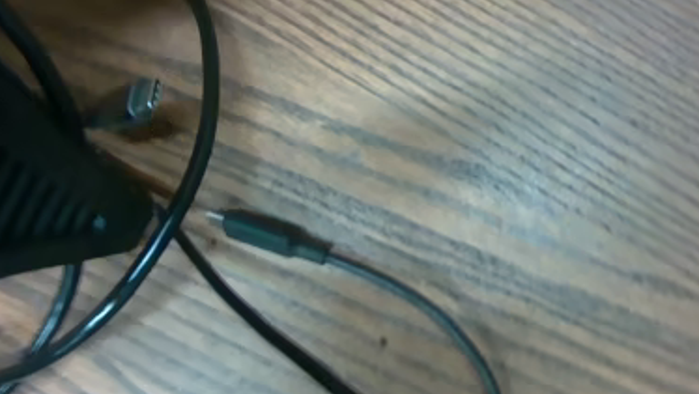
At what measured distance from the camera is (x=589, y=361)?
190mm

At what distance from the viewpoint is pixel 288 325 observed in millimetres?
201

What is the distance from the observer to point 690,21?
19.1cm

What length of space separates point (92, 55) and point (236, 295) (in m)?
0.09

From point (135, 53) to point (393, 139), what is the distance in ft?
0.30

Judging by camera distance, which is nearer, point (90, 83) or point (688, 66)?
point (688, 66)

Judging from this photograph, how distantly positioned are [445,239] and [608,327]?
0.198ft

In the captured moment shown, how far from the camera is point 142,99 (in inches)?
8.09

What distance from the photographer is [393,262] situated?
7.80 inches

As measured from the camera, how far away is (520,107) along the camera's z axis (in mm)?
195

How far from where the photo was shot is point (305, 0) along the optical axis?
0.20 meters

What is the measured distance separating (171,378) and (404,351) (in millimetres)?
80

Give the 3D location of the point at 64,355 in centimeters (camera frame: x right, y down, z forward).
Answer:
(-9.6, 5.4, 20.7)

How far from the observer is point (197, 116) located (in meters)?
0.21

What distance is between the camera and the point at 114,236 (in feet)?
0.56

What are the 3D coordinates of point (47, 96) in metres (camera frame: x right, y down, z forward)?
(-0.101, -0.033, 0.212)

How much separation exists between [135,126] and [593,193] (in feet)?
0.50

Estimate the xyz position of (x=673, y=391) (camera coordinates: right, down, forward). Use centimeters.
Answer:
(10.6, 6.3, 18.7)

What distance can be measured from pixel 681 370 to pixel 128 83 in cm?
20.6

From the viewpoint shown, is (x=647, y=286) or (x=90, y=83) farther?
(x=90, y=83)
